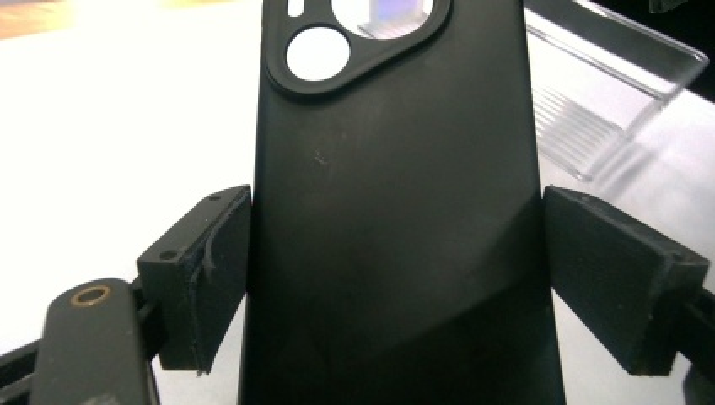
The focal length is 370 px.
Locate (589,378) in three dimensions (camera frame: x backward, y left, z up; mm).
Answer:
(-171, -109, -83)

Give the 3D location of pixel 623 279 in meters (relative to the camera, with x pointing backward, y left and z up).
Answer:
(-0.065, -0.048, -0.014)

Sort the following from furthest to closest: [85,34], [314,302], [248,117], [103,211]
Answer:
[85,34] → [248,117] → [103,211] → [314,302]

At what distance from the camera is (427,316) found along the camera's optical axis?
0.267 ft

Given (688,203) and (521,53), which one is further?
(688,203)

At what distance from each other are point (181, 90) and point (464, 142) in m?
0.238

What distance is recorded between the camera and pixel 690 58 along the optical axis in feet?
0.844

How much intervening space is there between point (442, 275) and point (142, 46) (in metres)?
0.310

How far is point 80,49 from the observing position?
272 millimetres

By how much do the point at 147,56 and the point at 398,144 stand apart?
0.273 m

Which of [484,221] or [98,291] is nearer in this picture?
[98,291]

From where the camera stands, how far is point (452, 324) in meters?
0.081

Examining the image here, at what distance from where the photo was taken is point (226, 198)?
85 millimetres

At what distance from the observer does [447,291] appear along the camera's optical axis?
8.2 cm

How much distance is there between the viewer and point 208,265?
0.224ft

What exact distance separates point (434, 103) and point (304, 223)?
0.144 ft

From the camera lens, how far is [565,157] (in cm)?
27.4
